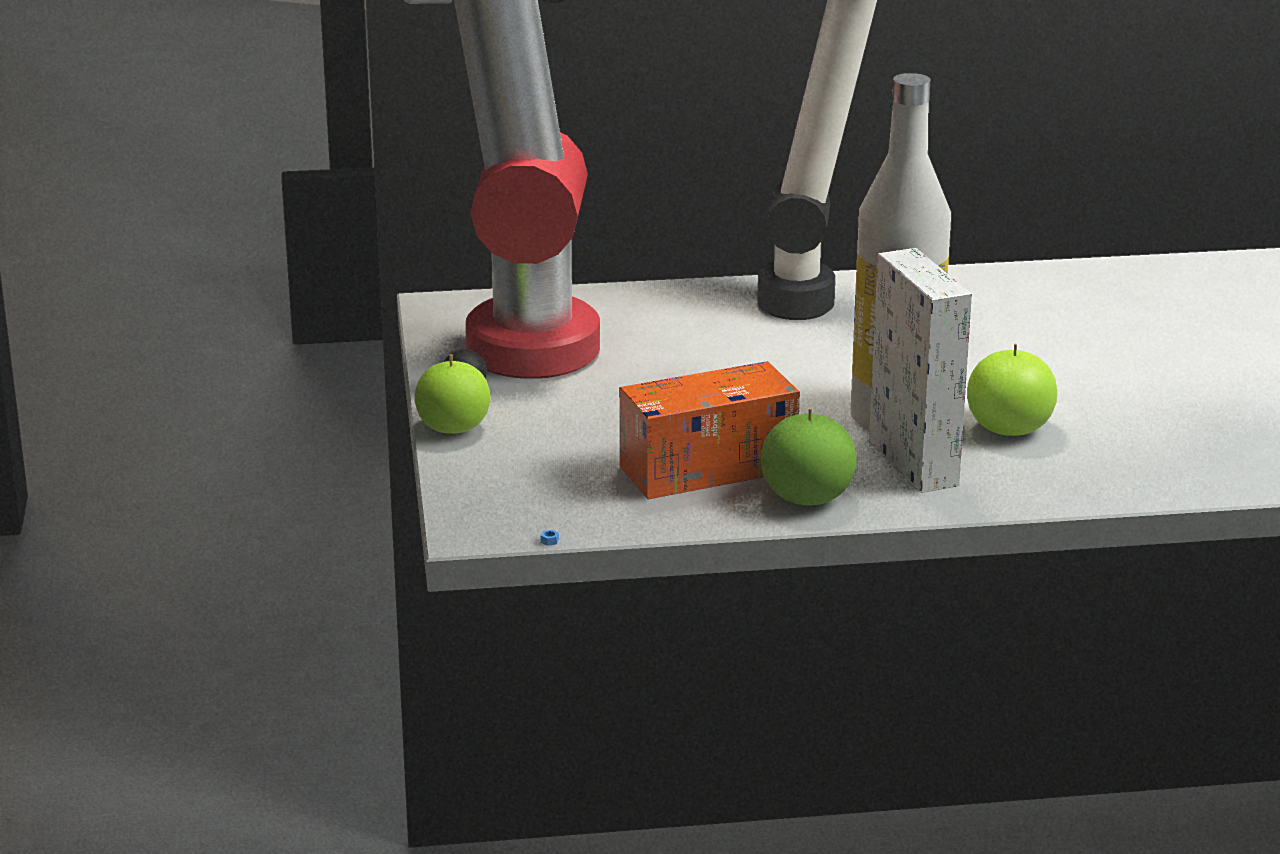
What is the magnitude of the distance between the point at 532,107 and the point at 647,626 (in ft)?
3.051

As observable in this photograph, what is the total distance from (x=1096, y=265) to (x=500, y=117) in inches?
25.74

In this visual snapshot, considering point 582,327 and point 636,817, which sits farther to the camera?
point 636,817

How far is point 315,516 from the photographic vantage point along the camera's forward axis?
12.266 feet

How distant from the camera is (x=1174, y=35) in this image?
2665mm

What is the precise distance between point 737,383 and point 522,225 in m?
0.257

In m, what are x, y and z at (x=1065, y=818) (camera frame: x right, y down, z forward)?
(0.519, 0.477, 3.060)

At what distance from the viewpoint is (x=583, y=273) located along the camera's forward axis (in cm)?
269.9

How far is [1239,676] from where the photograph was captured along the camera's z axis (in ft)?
10.014

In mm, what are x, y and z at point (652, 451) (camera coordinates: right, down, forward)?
(10, 20, 2001)

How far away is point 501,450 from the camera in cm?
209.7

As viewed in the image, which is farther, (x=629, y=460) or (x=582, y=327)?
(x=582, y=327)

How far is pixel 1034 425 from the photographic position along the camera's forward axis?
6.878 ft

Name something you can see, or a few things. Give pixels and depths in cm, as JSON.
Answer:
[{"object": "box", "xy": [701, 427], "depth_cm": 200.9}]

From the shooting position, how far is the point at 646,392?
2027mm

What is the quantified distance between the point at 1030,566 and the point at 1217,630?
0.858ft

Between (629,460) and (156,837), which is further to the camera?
(156,837)

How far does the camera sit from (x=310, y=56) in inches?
222.56
